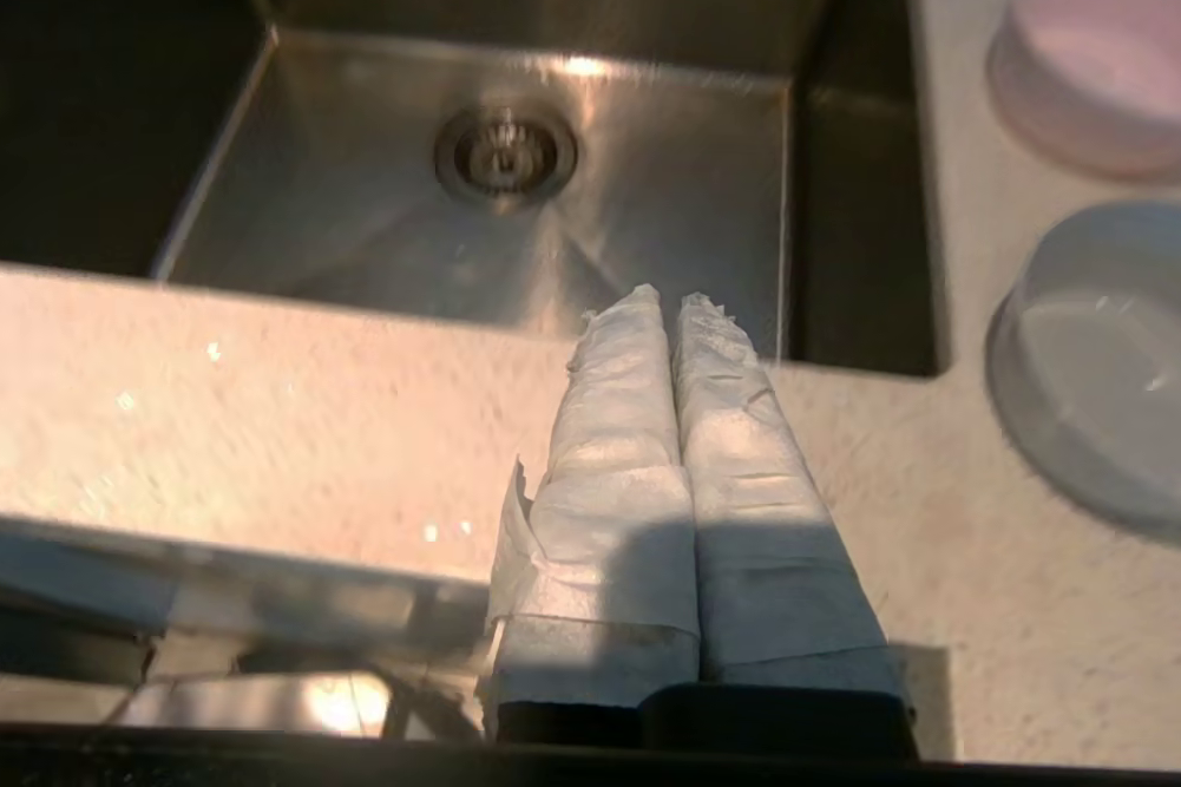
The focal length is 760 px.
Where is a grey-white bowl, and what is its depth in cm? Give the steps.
Position in the image: (1165, 368)
Opposite edges: (1163, 203), (1163, 538)
Size in pixels = 538 - 203 = 335 px
True size: about 12.4 cm
Depth = focal length * true size / size in pixels = 760 * 12.4 / 335 = 28.1 cm
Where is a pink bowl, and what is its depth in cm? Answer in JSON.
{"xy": [1146, 50], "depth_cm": 37.4}
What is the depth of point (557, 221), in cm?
61.5
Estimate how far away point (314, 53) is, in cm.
69.4
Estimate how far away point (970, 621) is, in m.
0.258
